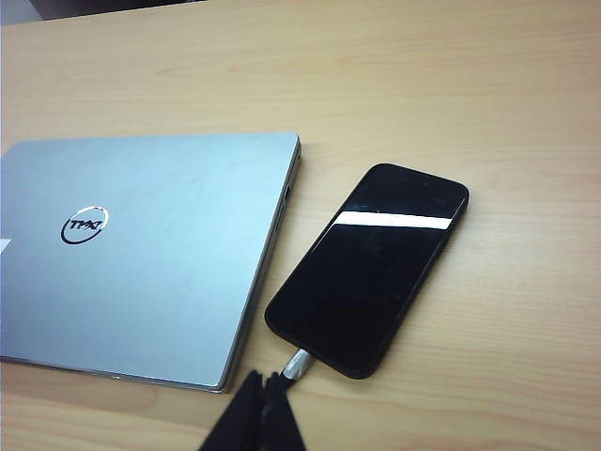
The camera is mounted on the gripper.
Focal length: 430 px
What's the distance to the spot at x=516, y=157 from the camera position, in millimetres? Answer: 339 mm
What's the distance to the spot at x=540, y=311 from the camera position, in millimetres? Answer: 255 mm
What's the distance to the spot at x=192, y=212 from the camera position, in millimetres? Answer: 340 mm
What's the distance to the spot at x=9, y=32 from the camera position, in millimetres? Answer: 804 mm
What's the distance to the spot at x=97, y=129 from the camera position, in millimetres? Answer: 495 mm
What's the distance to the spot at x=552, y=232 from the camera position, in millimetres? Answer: 288 mm
